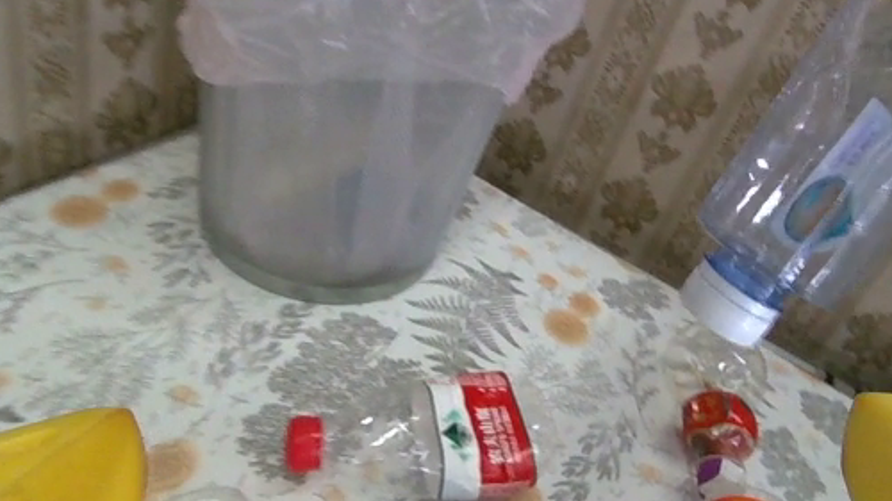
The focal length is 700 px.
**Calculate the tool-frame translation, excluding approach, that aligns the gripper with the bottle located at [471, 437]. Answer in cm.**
0.5 centimeters to the left, 26.5 centimeters down

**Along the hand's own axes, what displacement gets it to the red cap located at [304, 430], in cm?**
10.3 centimeters to the left, 23.6 centimeters down, 23.0 centimeters forward

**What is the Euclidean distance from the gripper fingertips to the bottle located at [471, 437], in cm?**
36.6 centimeters

